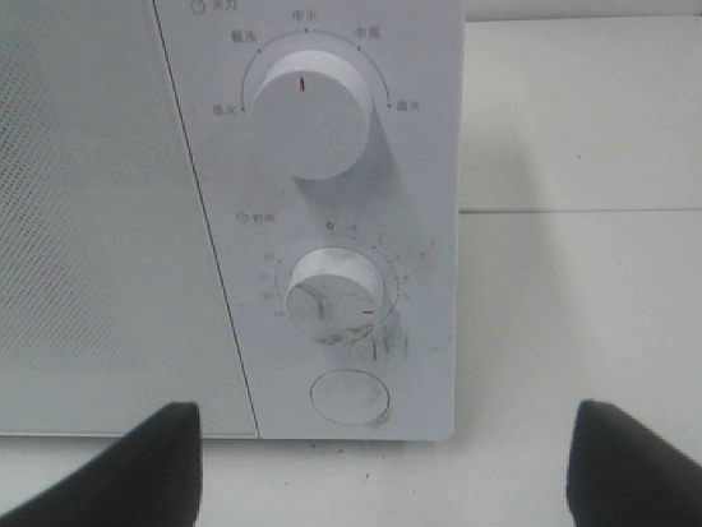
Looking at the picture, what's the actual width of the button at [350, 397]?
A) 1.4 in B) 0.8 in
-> A
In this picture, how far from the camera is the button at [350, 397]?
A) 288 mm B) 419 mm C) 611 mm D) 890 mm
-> A
